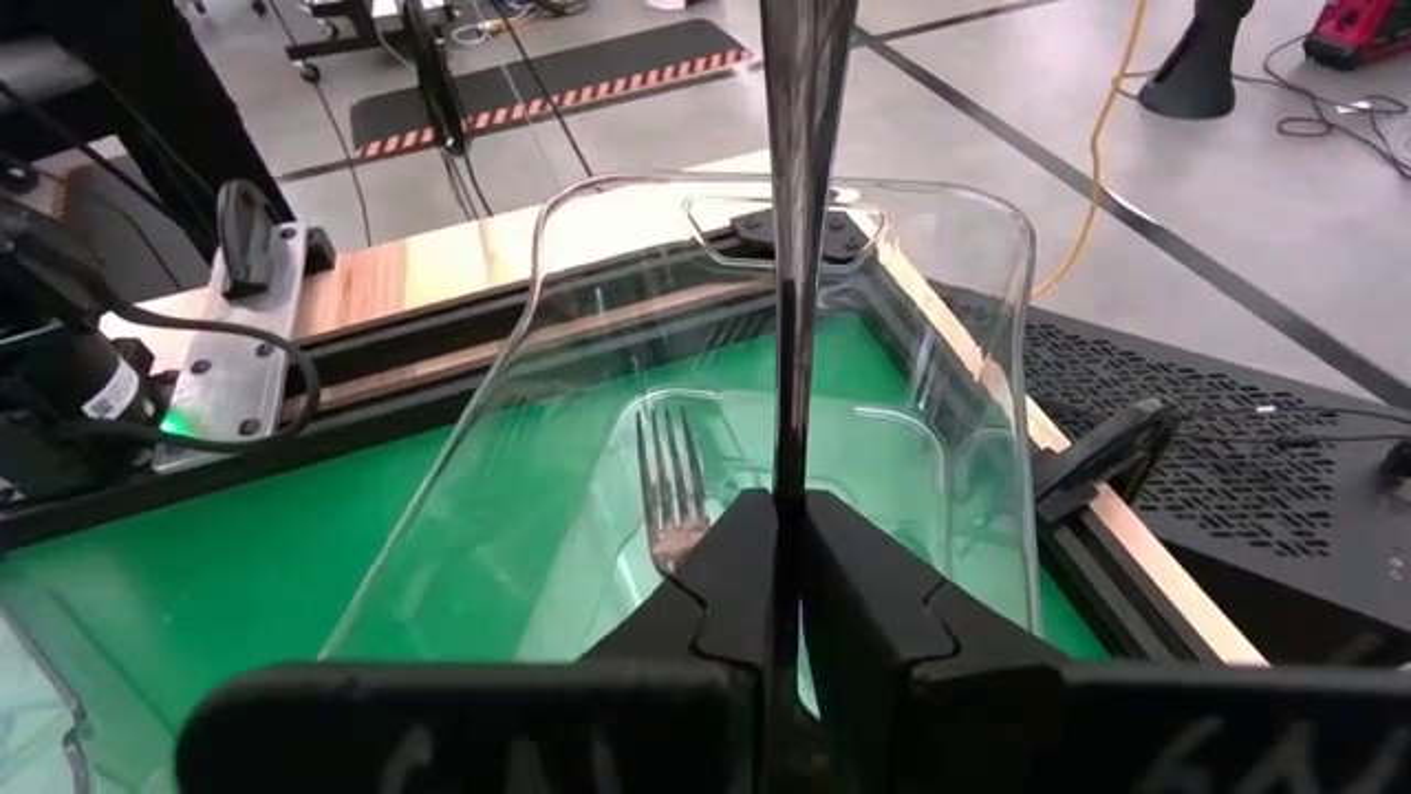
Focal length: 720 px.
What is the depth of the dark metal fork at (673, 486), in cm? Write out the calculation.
Actual size ≈ 2.6 cm
Opposite edges: (643, 491), (702, 483)
Size in pixels = √((702 - 643)² + (491 - 483)²) = 60 px
Distance = focal length · actual size / size in pixels = 720 · 2.6 / 60 = 31.2 cm
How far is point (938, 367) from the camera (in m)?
0.334
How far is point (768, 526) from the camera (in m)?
0.090
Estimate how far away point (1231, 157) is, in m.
2.203
